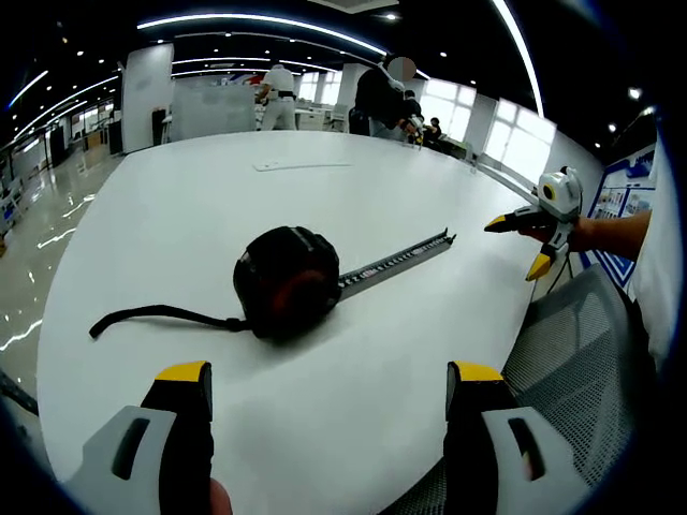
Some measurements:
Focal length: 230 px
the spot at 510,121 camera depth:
333cm.
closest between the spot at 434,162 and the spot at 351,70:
The spot at 434,162.
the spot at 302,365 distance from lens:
17cm.
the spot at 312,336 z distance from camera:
19cm.
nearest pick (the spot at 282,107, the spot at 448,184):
The spot at 448,184.
